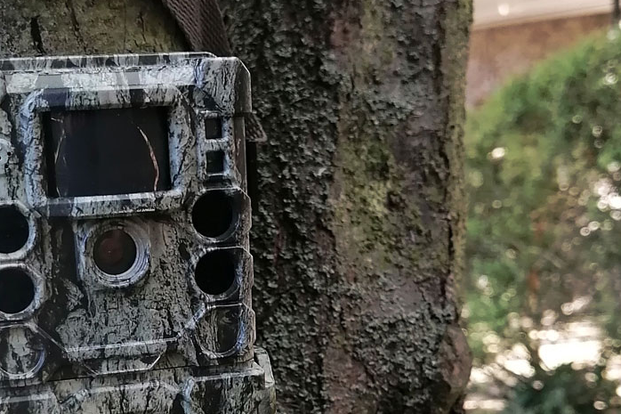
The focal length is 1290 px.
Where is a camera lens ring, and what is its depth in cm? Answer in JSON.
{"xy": [117, 253], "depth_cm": 35.0}
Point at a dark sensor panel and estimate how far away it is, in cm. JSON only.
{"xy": [106, 151], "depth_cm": 34.2}
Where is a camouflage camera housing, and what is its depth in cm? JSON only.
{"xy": [100, 318], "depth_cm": 34.8}
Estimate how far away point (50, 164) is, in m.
0.339
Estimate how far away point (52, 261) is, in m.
0.343
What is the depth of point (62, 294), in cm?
34.5
